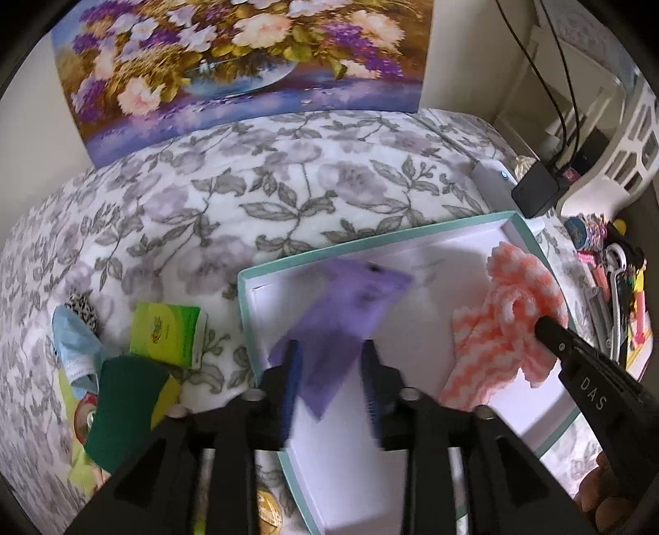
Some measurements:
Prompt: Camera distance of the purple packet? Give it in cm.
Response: 18.2

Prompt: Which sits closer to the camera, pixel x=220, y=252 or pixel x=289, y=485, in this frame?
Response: pixel x=289, y=485

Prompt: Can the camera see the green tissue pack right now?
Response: yes

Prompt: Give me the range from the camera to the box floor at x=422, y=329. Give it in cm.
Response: 19.2

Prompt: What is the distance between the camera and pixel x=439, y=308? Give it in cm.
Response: 20.0

